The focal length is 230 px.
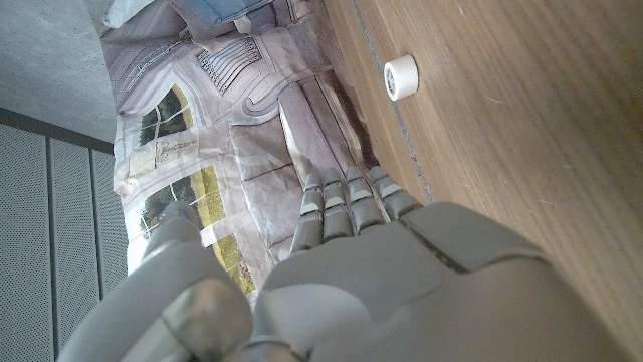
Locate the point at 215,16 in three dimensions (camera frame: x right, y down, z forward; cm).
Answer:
(-35.7, -55.1, 79.5)

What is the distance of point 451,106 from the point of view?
0.205 m

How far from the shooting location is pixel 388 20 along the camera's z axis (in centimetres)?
28.6

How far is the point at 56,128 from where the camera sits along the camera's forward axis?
1201 mm

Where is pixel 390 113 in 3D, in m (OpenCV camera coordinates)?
(0.126, -0.115, 0.386)

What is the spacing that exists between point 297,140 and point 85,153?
4.681 ft

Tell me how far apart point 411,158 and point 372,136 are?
0.776 feet

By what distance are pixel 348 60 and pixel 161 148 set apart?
591mm

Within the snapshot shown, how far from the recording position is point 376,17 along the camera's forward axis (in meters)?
0.321

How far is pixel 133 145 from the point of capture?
2.355 feet

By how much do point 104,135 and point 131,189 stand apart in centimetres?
110.1

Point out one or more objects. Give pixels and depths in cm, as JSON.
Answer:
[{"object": "tape roll", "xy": [400, 76], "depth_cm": 25.2}, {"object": "table", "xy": [522, 151], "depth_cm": 14.4}]

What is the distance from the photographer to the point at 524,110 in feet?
0.439

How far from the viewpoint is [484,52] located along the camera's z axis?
0.495ft

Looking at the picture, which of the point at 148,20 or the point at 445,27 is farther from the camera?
the point at 148,20

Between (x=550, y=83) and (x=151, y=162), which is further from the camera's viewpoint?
(x=151, y=162)

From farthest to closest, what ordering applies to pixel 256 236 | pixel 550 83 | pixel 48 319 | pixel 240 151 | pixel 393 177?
pixel 48 319, pixel 240 151, pixel 256 236, pixel 393 177, pixel 550 83

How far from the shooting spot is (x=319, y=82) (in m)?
0.631
